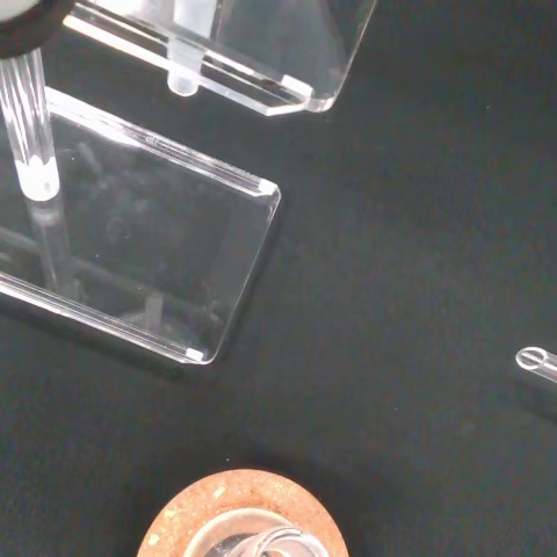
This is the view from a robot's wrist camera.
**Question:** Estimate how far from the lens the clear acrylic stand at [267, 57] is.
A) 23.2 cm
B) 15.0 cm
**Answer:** B

